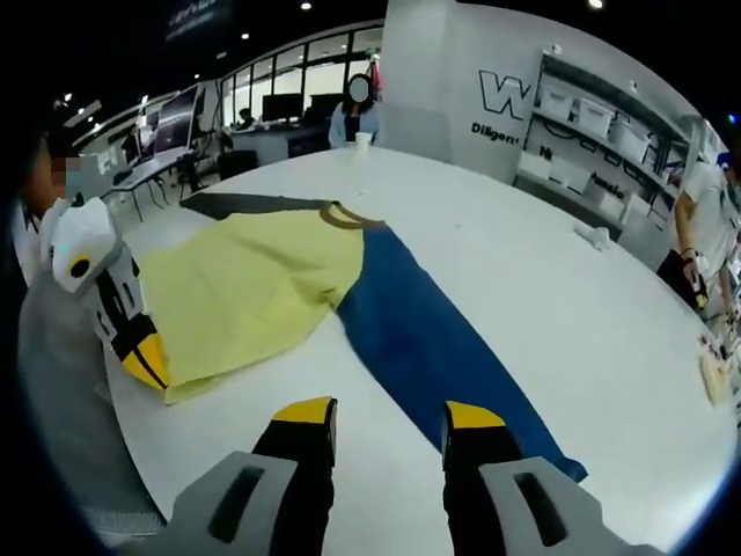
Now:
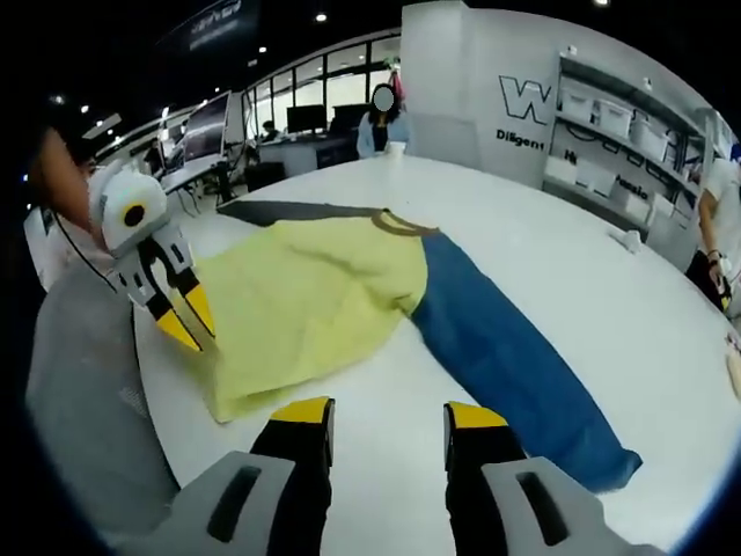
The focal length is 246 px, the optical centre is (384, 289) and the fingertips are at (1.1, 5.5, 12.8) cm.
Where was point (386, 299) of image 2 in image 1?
[314, 292]
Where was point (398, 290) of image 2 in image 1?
[327, 283]
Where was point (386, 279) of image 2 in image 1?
[319, 273]
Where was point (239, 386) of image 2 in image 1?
[180, 374]
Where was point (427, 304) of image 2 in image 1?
[354, 297]
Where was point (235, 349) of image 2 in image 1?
[177, 338]
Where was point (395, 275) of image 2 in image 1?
[329, 268]
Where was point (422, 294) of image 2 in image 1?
[348, 288]
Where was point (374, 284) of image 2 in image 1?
[305, 277]
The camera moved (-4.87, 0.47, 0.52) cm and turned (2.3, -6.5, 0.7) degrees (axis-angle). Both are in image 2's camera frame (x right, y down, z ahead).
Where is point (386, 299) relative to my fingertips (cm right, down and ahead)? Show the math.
Same point in image 1: (314, 292)
Lens distortion: small
With the camera's turn undone = (314, 292) rotated by (-2.3, 6.5, -0.7) degrees = (343, 302)
Parallax in x = 343 - 386 = -43 px
Pixels from centre = 343 - 384 = -41 px
Depth = (focal length * move right - pixels from centre * move ahead) / parallax = (246 * (-4.87) - (-41) * 0.52) / (-43) = (-1198.02 - (-21.32)) / (-43) = -1176.7 / (-43) = 27.4 cm
Right of the camera = (x - centre x) * depth / focal length = (386 - 384) * 27.4 / 246 = 0.2 cm
Down from the camera = (y - centre y) * depth / focal length = (299 - 289) * 27.4 / 246 = 1.1 cm
From the fingertips = (right, down, depth) - fingertips = (0.2, 1.1, 27.4) - (1.1, 5.5, 12.8) = (-0.9, -4.4, 14.6) cm
Would closing now pinch that exact spot? no
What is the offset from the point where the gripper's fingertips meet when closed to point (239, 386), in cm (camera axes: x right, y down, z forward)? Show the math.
Same point in image 1: (180, 374)
Lens distortion: too large to triangulate
Depth by eye ≈ 18.2 cm
Right of the camera ≈ -13.2 cm
Down from the camera ≈ 8.9 cm
From the fingertips = (right, down, depth) - fingertips = (-13.2, 8.9, 18.2) - (1.1, 5.5, 12.8) = (-14.3, 3.4, 5.4) cm
Would closing now pinch that exact spot? no
